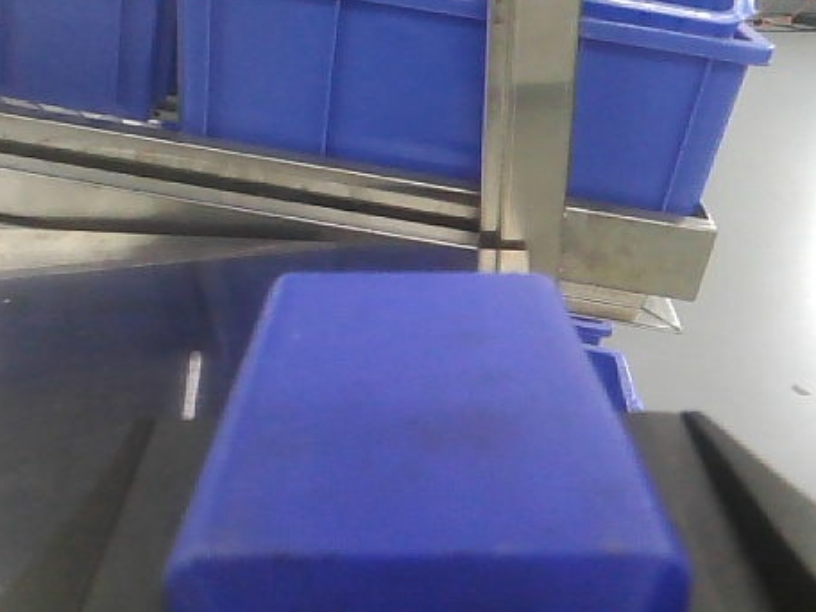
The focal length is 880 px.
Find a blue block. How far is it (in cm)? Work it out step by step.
Pixel: (425, 512)
Edge pixels: (201, 483), (648, 483)
Apparent size = 648 - 201 = 447 px
Real size ~ 3.8 cm
Depth = focal length * real size / apparent size = 880 * 3.8 / 447 = 7.5 cm
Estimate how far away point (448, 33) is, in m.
0.685
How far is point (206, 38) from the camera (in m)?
0.703
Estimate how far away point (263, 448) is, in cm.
8.1
